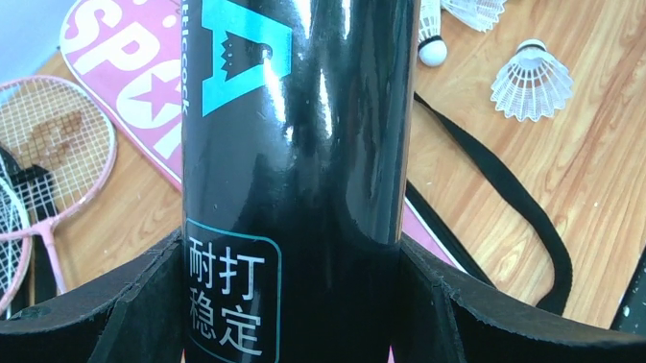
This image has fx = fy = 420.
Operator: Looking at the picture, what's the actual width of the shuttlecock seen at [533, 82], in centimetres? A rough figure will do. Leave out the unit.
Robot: 6
